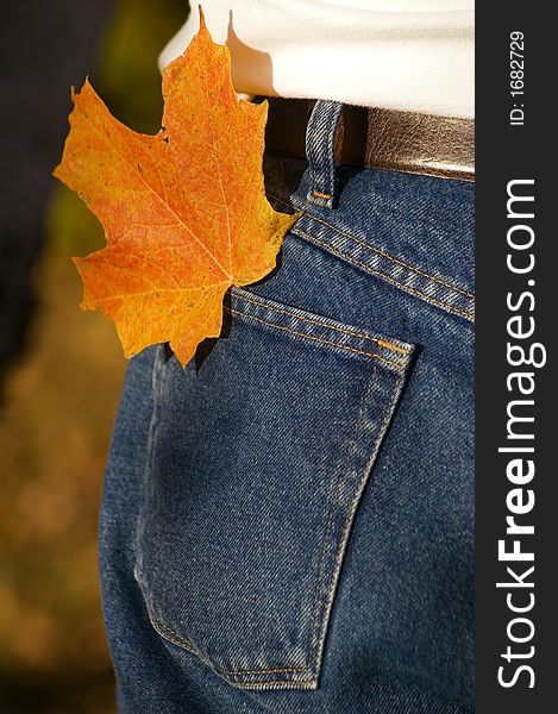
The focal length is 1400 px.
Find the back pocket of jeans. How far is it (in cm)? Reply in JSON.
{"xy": [261, 486], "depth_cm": 61.5}
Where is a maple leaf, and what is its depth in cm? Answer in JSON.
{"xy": [175, 205], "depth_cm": 64.4}
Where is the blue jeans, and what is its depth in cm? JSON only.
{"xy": [309, 473], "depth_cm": 60.1}
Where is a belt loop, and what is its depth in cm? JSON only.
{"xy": [323, 151], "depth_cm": 60.5}
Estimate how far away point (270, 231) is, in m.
0.62
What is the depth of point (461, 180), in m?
0.59
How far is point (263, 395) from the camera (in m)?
0.62
